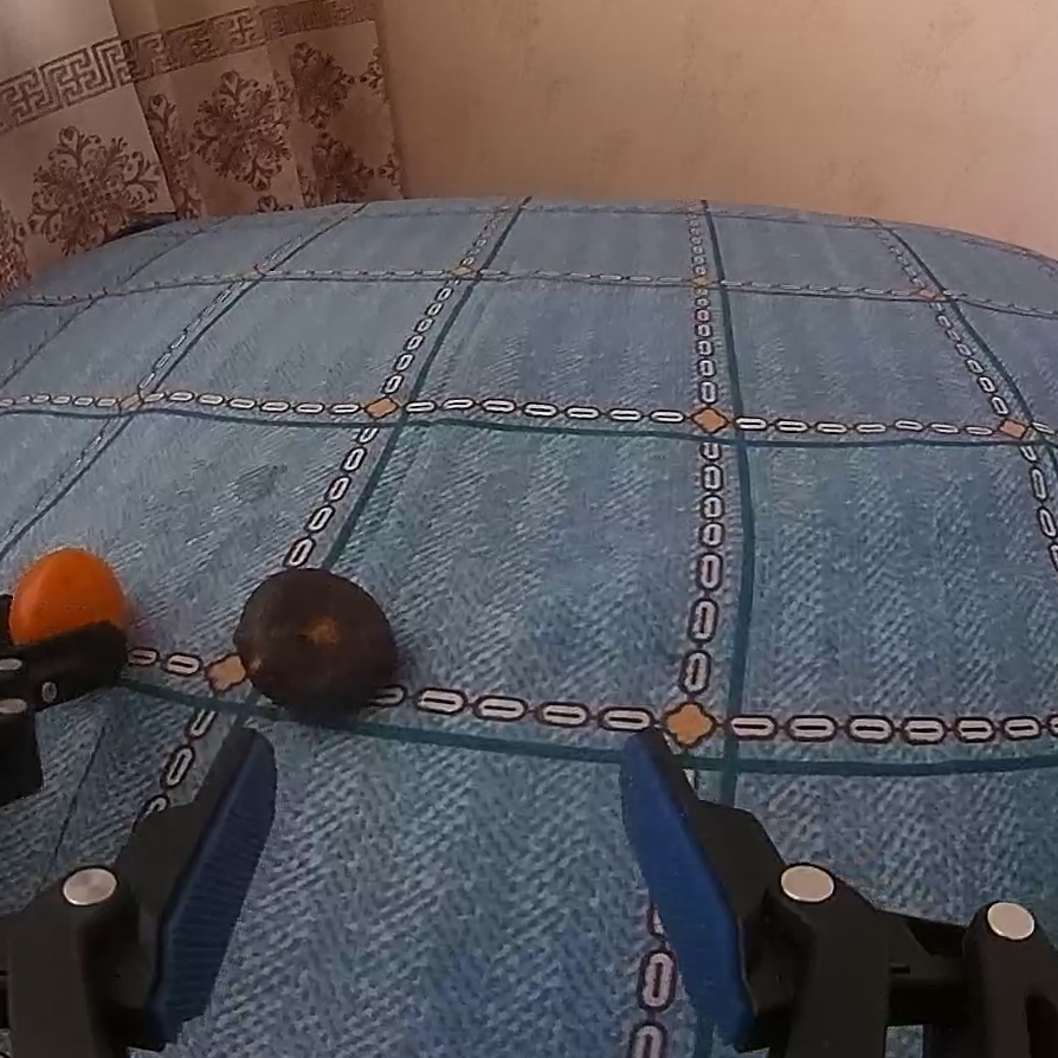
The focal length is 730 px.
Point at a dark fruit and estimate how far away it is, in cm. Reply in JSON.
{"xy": [315, 642], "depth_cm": 17.8}
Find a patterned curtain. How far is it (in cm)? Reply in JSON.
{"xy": [1, 178], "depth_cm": 48.0}
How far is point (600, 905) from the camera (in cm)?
14.1
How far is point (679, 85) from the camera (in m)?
0.849
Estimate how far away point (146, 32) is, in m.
0.525
